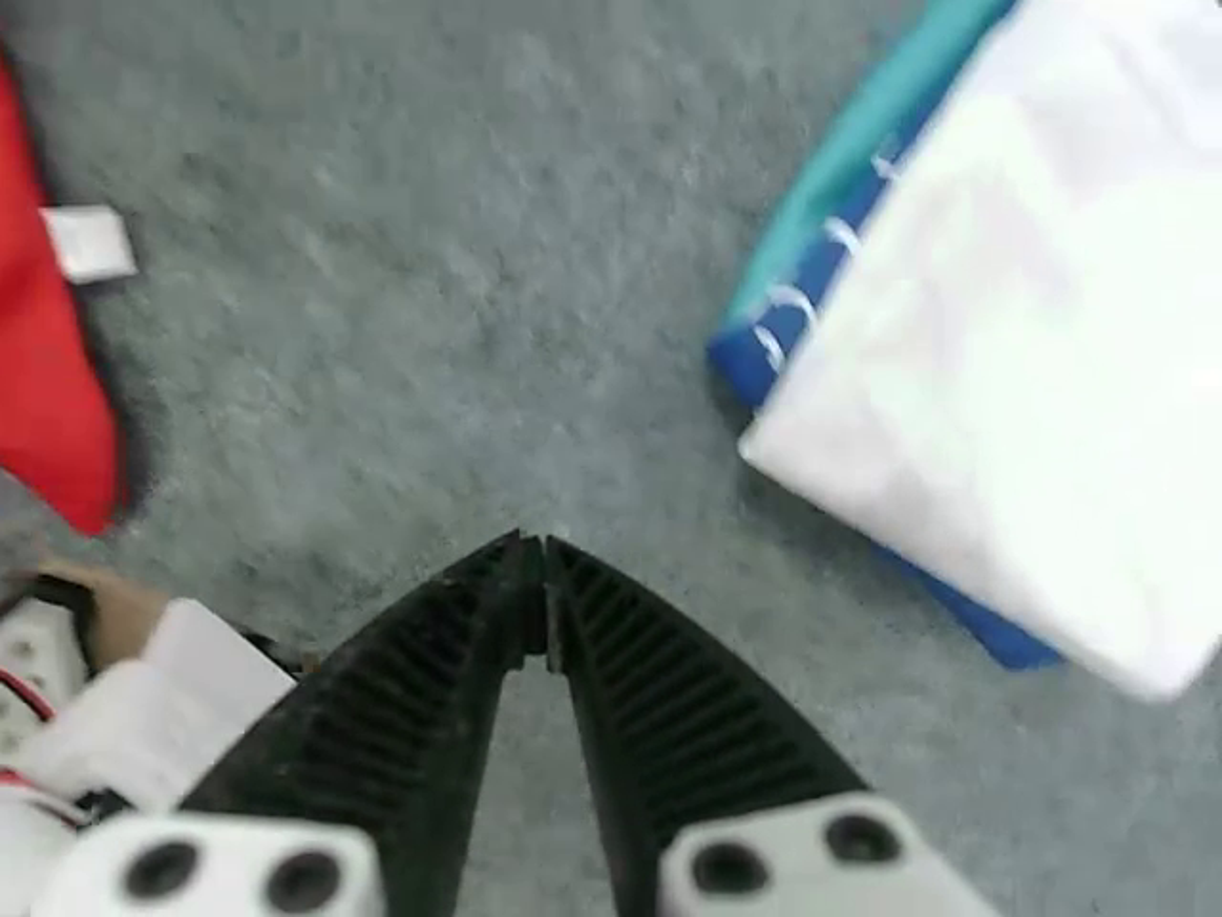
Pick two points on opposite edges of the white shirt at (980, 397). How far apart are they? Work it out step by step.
Physical span ≈ 15.9 cm
Opposite edges: (980, 44), (980, 604)
Span in pixels = 604 - 44 = 560 px
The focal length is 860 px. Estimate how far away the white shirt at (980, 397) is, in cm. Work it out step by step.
Distance = focal length × physical span / span in pixels = 860 × 15.9 / 560 = 24.4 cm
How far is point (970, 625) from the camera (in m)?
0.29
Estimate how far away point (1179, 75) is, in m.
0.23
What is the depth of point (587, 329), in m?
0.25
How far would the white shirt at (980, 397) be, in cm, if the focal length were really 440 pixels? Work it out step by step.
Distance = focal length × physical span / span in pixels = 440 × 15.9 / 560 = 12.5 cm
